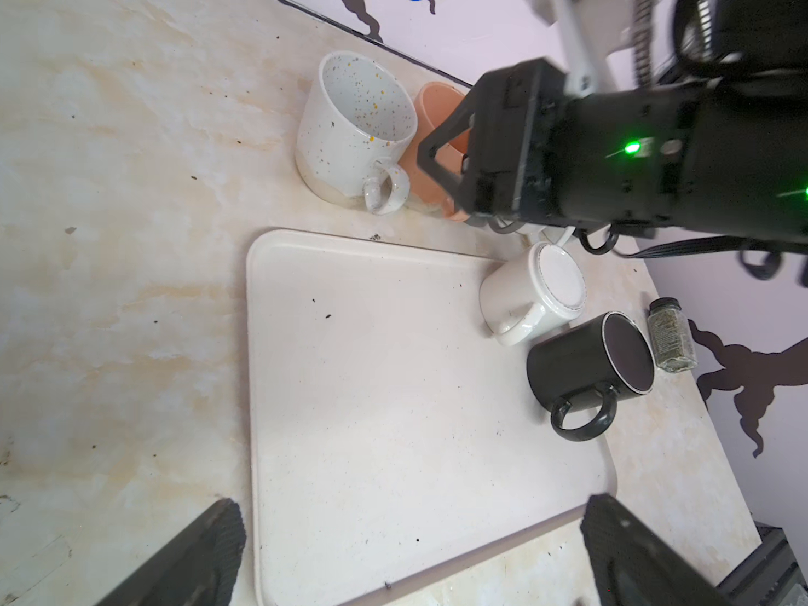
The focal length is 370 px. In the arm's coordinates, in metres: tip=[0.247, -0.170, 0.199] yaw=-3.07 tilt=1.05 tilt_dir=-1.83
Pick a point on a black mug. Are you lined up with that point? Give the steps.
Black mug: at (589, 368)
Where the gripper would land, going straight down: (267, 527)
Gap right in the picture ≈ 0.262 m
Gap up in the picture ≈ 0.124 m
Picture right, in the arm's axes = (cos(yaw), sin(yaw)) = (cos(-3.07), sin(-3.07)) = (-0.997, -0.072)
Picture up, in the arm's axes = (-sin(yaw), cos(yaw)) = (0.072, -0.997)
Move = gap right × picture right + gap up × picture up = 0.262 × (-0.997, -0.072) + 0.124 × (0.072, -0.997) = (-0.252, -0.142) m
Target = tip + move = (0.247, -0.170) + (-0.252, -0.142) = (-0.005, -0.312) m
Length of the move = √((-0.252)² + (-0.142)²) = 0.289 m
Lined up (within 0.02 m)? 0.289 ≥ 0.02, so no
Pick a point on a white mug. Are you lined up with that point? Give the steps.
White mug: at (535, 293)
Where the gripper would land, going straight down: (267, 527)
Gap right in the picture ≈ 0.200 m
Gap up in the picture ≈ 0.182 m
Picture right, in the arm's axes = (cos(yaw), sin(yaw)) = (cos(-3.07), sin(-3.07)) = (-0.997, -0.072)
Picture up, in the arm's axes = (-sin(yaw), cos(yaw)) = (0.072, -0.997)
Move = gap right × picture right + gap up × picture up = 0.200 × (-0.997, -0.072) + 0.182 × (0.072, -0.997) = (-0.186, -0.196) m
Target = tip + move = (0.247, -0.170) + (-0.186, -0.196) = (0.061, -0.366) m
Length of the move = √((-0.186)² + (-0.196)²) = 0.270 m
Lined up (within 0.02 m)? 0.270 ≥ 0.02, so no
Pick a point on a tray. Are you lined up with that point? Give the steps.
Tray: at (414, 468)
Where the gripper would land, going straight down: (267, 527)
Gap right in the picture ≈ 0.111 m
Gap up in the picture ≈ 0.039 m
Picture right, in the arm's axes = (cos(yaw), sin(yaw)) = (cos(-3.07), sin(-3.07)) = (-0.997, -0.072)
Picture up, in the arm's axes = (-sin(yaw), cos(yaw)) = (0.072, -0.997)
Move = gap right × picture right + gap up × picture up = 0.111 × (-0.997, -0.072) + 0.039 × (0.072, -0.997) = (-0.108, -0.047) m
Target = tip + move = (0.247, -0.170) + (-0.108, -0.047) = (0.139, -0.217) m
Length of the move = √((-0.108)² + (-0.047)²) = 0.118 m
Lined up (within 0.02 m)? 0.118 ≥ 0.02, so no
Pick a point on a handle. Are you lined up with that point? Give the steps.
Handle: at (389, 169)
Where the gripper would land, going straight down: (267, 527)
Gap right in the picture ≈ 0.038 m
Gap up in the picture ≈ 0.238 m
Picture right, in the arm's axes = (cos(yaw), sin(yaw)) = (cos(-3.07), sin(-3.07)) = (-0.997, -0.072)
Picture up, in the arm's axes = (-sin(yaw), cos(yaw)) = (0.072, -0.997)
Move = gap right × picture right + gap up × picture up = 0.038 × (-0.997, -0.072) + 0.238 × (0.072, -0.997) = (-0.021, -0.240) m
Target = tip + move = (0.247, -0.170) + (-0.021, -0.240) = (0.226, -0.410) m
Length of the move = √((-0.021)² + (-0.240)²) = 0.241 m
Lined up (within 0.02 m)? 0.241 ≥ 0.02, so no
